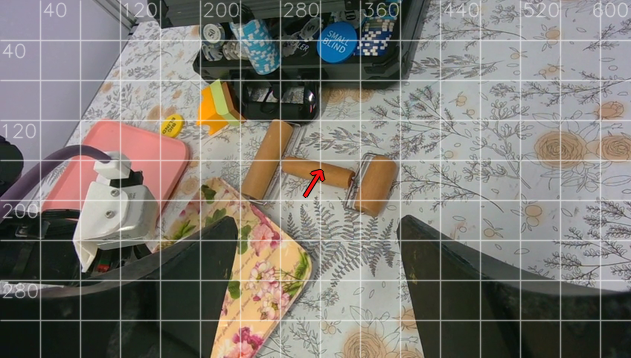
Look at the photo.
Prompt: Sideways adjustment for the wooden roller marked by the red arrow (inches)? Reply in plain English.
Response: About 0.1 in to the right, I think.

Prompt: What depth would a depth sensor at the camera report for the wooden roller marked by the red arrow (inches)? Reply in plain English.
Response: 14.4 in from the camera.

